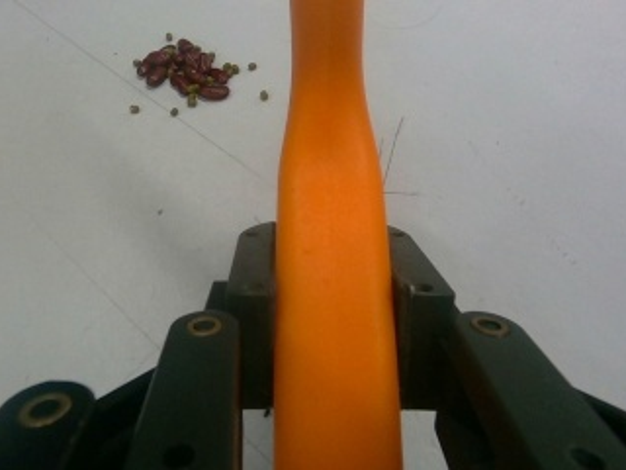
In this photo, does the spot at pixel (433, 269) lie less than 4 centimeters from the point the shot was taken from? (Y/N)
N
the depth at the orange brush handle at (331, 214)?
8.8 centimeters
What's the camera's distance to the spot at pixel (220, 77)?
24.3 centimeters
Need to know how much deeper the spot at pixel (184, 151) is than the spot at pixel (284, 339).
14.5 centimeters
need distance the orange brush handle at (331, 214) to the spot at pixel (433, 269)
2.3 centimeters
